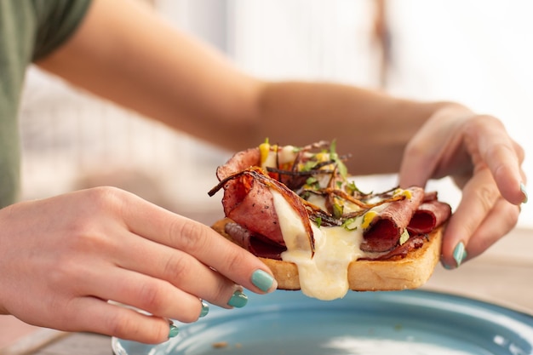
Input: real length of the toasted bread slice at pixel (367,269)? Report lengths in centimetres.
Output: around 11.5 cm
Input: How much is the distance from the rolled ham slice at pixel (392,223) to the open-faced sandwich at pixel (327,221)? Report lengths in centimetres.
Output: 3.3 cm
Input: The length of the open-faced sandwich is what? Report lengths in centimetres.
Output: close to 12.0 cm
